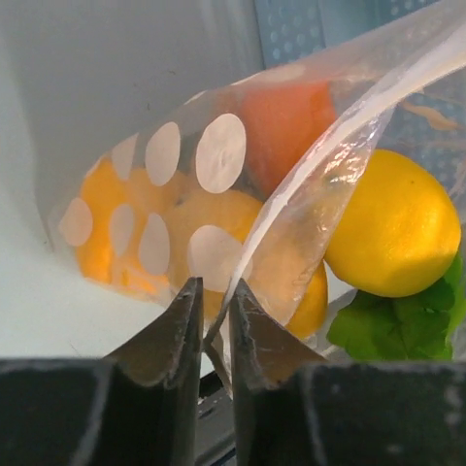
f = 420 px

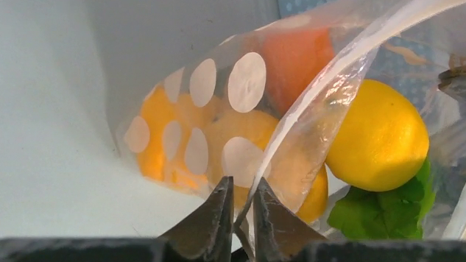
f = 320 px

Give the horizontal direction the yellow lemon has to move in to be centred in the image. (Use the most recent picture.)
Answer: Left.
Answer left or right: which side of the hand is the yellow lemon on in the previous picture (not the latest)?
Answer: Right.
